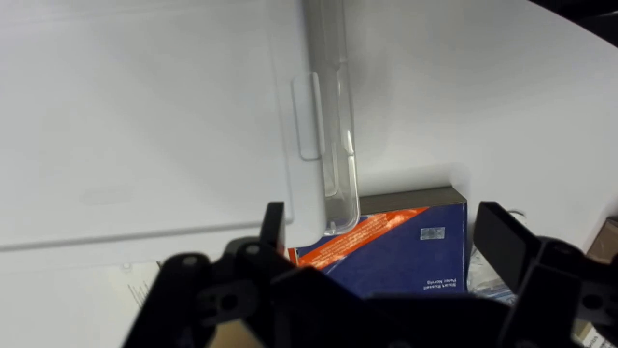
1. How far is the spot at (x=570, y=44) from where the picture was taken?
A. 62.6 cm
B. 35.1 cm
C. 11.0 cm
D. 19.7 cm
B. 35.1 cm
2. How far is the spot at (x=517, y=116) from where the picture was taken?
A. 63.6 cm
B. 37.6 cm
B. 37.6 cm
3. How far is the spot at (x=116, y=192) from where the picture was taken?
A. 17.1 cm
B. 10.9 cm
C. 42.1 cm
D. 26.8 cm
D. 26.8 cm
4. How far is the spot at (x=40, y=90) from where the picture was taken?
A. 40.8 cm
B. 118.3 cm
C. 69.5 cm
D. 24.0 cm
D. 24.0 cm
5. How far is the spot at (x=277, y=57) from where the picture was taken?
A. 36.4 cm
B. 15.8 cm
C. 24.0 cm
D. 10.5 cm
C. 24.0 cm
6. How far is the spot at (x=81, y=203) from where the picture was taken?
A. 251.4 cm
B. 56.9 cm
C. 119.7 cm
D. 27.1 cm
D. 27.1 cm
